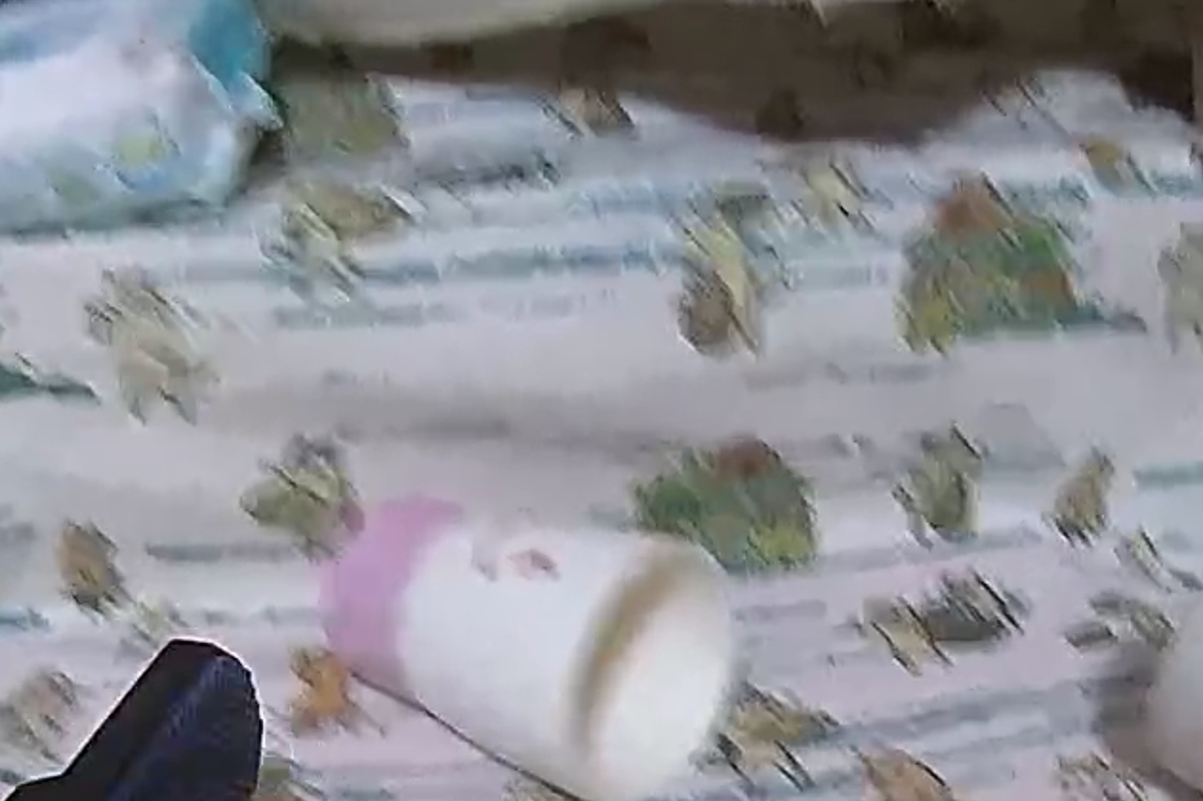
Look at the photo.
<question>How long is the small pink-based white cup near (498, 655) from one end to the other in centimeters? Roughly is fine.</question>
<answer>12 cm</answer>
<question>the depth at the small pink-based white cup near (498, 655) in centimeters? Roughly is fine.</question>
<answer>29 cm</answer>
